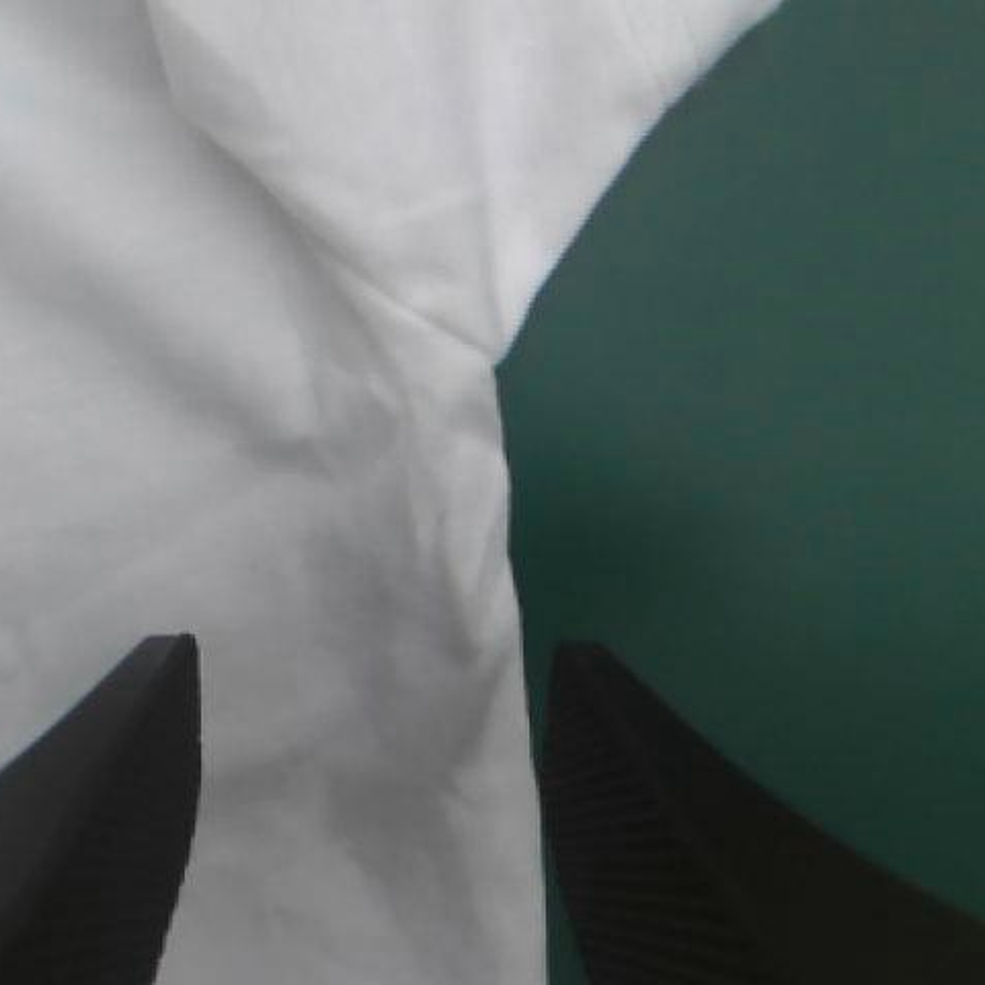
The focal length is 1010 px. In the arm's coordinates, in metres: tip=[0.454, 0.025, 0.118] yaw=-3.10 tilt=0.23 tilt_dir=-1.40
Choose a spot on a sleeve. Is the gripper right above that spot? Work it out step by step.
Sleeve: at (438, 142)
Spot straight below the gripper: (375, 636)
Gap right in the picture ≈ 0.007 m
Gap up in the picture ≈ 0.071 m
Picture right, in the arm's axes = (cos(yaw), sin(yaw)) = (cos(-3.10), sin(-3.10)) = (-0.999, -0.042)
Picture up, in the arm's axes = (-sin(yaw), cos(yaw)) = (0.042, -0.999)
Move = gap right * picture right + gap up * picture up = 0.007 * (-0.999, -0.042) + 0.071 * (0.042, -0.999) = (-0.004, -0.071) m
Goal = tip + move = (0.454, 0.025) + (-0.004, -0.071) = (0.450, -0.046) m
Length of the move = sqrt((-0.004)^2 + (-0.071)^2) = 0.071 m
Lined up (within 0.02 m)? 0.071 >= 0.02, so no
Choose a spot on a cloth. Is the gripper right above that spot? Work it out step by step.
Cloth: at (113, 306)
Spot straight below the gripper: (375, 636)
Gap right in the picture ≈ -0.038 m
Gap up in the picture ≈ 0.048 m
Picture right, in the arm's axes = (cos(yaw), sin(yaw)) = (cos(-3.10), sin(-3.10)) = (-0.999, -0.042)
Picture up, in the arm's axes = (-sin(yaw), cos(yaw)) = (0.042, -0.999)
Move = gap right * picture right + gap up * picture up = -0.038 * (-0.999, -0.042) + 0.048 * (0.042, -0.999) = (0.040, -0.046) m
Goal = tip + move = (0.454, 0.025) + (0.040, -0.046) = (0.494, -0.021) m
Length of the move = sqrt(0.040^2 + (-0.046)^2) = 0.061 m
Lined up (within 0.02 m)? 0.061 >= 0.02, so no
